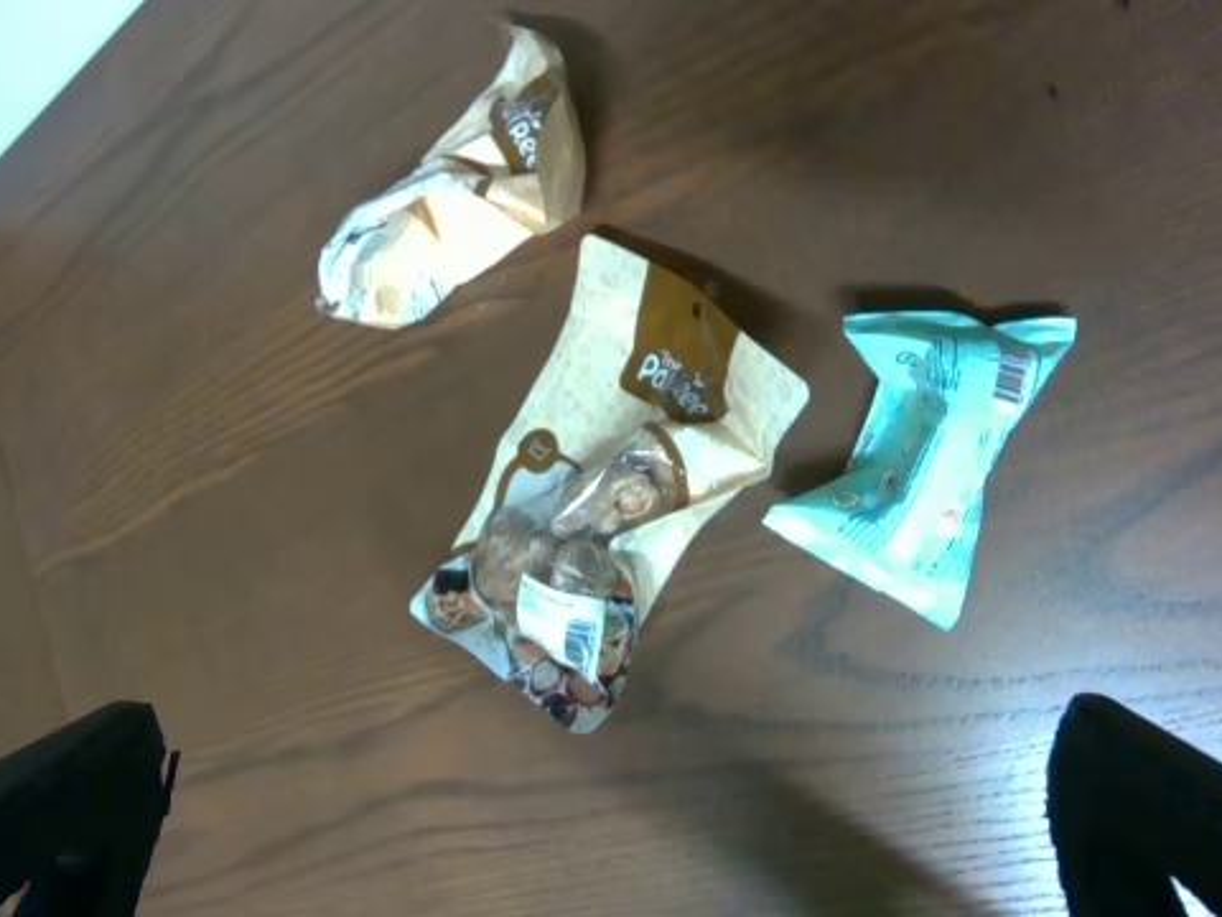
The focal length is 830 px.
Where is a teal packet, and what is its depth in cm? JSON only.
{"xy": [887, 523], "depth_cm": 32.0}
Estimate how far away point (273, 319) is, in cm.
53.8
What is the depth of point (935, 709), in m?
0.35
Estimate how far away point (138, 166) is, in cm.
60.1
